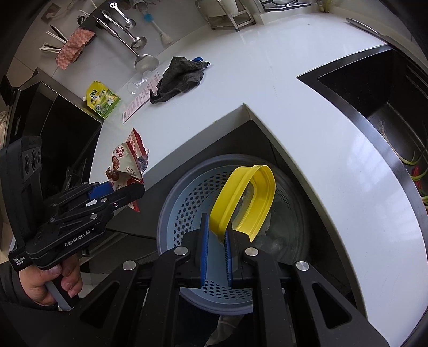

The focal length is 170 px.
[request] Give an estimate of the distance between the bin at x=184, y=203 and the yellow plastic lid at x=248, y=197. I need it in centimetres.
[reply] Between the bin at x=184, y=203 and the yellow plastic lid at x=248, y=197, the distance is 20.7 centimetres.
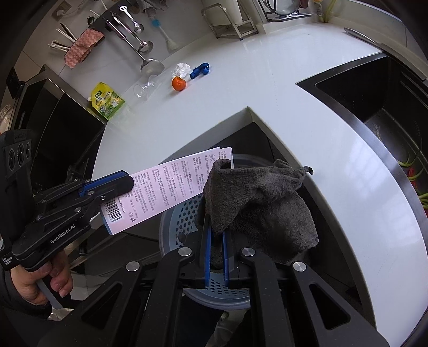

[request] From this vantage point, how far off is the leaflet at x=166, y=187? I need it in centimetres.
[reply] From where the picture was taken, the leaflet at x=166, y=187 is about 19.5 centimetres away.
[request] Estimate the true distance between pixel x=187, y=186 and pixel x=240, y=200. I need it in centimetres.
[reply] The distance of pixel x=187, y=186 from pixel x=240, y=200 is about 11.9 centimetres.
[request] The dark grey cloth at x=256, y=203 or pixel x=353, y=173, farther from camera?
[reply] Checking the dark grey cloth at x=256, y=203 against pixel x=353, y=173, the farther from the camera turns out to be pixel x=353, y=173.
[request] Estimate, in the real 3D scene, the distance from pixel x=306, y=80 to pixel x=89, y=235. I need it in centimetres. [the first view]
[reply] The actual distance between pixel x=306, y=80 and pixel x=89, y=235 is close to 30.8 centimetres.
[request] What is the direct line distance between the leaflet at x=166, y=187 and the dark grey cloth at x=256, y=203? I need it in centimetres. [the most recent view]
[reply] distance from the leaflet at x=166, y=187 to the dark grey cloth at x=256, y=203 is roughly 12.5 centimetres
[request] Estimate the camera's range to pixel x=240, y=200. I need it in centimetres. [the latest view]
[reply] The estimated depth of pixel x=240, y=200 from the camera is 10.2 centimetres.
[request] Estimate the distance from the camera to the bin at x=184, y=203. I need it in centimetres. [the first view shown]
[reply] Measured from the camera, the bin at x=184, y=203 is 33.6 centimetres away.
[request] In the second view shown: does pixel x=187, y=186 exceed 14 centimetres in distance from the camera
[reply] yes
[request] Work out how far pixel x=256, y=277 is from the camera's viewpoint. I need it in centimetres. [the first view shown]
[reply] Pixel x=256, y=277 lies at roughly 6.0 centimetres from the camera.
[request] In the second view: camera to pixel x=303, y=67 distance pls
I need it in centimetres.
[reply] From the lens, pixel x=303, y=67 is about 22.3 centimetres away.
